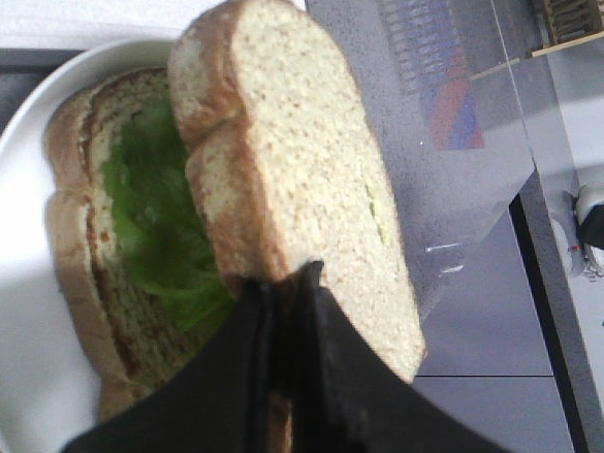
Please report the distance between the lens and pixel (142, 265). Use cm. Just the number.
16
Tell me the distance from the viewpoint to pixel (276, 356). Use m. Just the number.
0.11
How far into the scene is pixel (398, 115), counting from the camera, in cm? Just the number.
41
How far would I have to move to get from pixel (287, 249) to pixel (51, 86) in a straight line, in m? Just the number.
0.09
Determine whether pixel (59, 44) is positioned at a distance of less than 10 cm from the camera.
no
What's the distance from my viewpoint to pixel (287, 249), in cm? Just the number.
12
